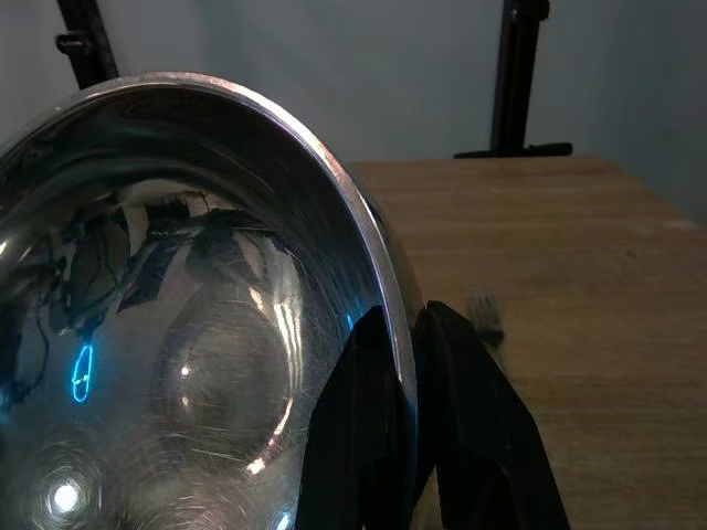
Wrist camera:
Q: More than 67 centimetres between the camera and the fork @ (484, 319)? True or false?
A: false
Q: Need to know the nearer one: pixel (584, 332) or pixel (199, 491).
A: pixel (199, 491)
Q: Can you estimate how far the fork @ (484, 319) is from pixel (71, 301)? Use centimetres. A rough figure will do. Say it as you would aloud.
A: twenty-six centimetres
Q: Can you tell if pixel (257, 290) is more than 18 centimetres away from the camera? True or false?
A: false
